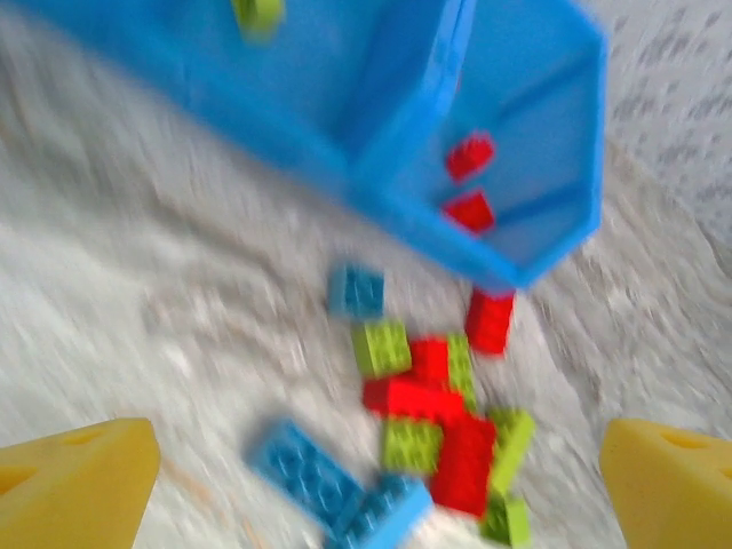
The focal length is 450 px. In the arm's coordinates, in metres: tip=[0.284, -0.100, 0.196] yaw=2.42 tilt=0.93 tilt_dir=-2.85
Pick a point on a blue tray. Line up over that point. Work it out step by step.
Blue tray: pixel (347, 102)
Going straight down, the gripper lands at: (181, 426)
Error right in the picture ≈ 0.092 m
Error up in the picture ≈ 0.238 m
Picture right, in the arm's axes = (cos(yaw), sin(yaw)) = (cos(2.42), sin(2.42)) = (-0.751, 0.661)
Picture up, in the arm's axes = (-sin(yaw), cos(yaw)) = (-0.661, -0.751)
Move = error right × picture right + error up × picture up = 0.092 × (-0.751, 0.661) + 0.238 × (-0.661, -0.751) = (-0.226, -0.118) m
Goal = tip + move = (0.284, -0.100) + (-0.226, -0.118) = (0.058, -0.218) m
Length of the move = √((-0.226)² + (-0.118)²) = 0.255 m
Already lined up (within 0.02 m)? 0.255 ≥ 0.02, so no
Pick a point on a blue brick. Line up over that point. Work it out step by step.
Blue brick: pixel (288, 460)
Going straight down, the gripper lands at: (181, 426)
Error right in the picture ≈ 0.055 m
Error up in the picture ≈ -0.018 m
Picture right, in the arm's axes = (cos(yaw), sin(yaw)) = (cos(2.42), sin(2.42)) = (-0.751, 0.661)
Picture up, in the arm's axes = (-sin(yaw), cos(yaw)) = (-0.661, -0.751)
Move = error right × picture right + error up × picture up = 0.055 × (-0.751, 0.661) + (-0.018) × (-0.661, -0.751) = (-0.029, 0.050) m
Goal = tip + move = (0.284, -0.100) + (-0.029, 0.050) = (0.255, -0.050) m
Length of the move = √((-0.029)² + 0.050²) = 0.058 m
Already lined up (within 0.02 m)? 0.058 ≥ 0.02, so no
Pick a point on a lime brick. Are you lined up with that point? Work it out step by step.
Lime brick: pixel (515, 423)
Going straight down, the gripper lands at: (181, 426)
Error right in the picture ≈ 0.230 m
Error up in the picture ≈ 0.000 m
Picture right, in the arm's axes = (cos(yaw), sin(yaw)) = (cos(2.42), sin(2.42)) = (-0.751, 0.661)
Picture up, in the arm's axes = (-sin(yaw), cos(yaw)) = (-0.661, -0.751)
Move = error right × picture right + error up × picture up = 0.230 × (-0.751, 0.661) + 0.000 × (-0.661, -0.751) = (-0.173, 0.152) m
Goal = tip + move = (0.284, -0.100) + (-0.173, 0.152) = (0.111, 0.052) m
Length of the move = √((-0.173)² + 0.152²) = 0.230 m
Lined up (within 0.02 m)? 0.230 ≥ 0.02, so no
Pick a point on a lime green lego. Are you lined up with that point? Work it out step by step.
Lime green lego: pixel (380, 342)
Going straight down, the gripper lands at: (181, 426)
Error right in the picture ≈ 0.115 m
Error up in the picture ≈ 0.052 m
Picture right, in the arm's axes = (cos(yaw), sin(yaw)) = (cos(2.42), sin(2.42)) = (-0.751, 0.661)
Picture up, in the arm's axes = (-sin(yaw), cos(yaw)) = (-0.661, -0.751)
Move = error right × picture right + error up × picture up = 0.115 × (-0.751, 0.661) + 0.052 × (-0.661, -0.751) = (-0.121, 0.037) m
Goal = tip + move = (0.284, -0.100) + (-0.121, 0.037) = (0.163, -0.063) m
Length of the move = √((-0.121)² + 0.037²) = 0.127 m
Lined up (within 0.02 m)? 0.127 ≥ 0.02, so no
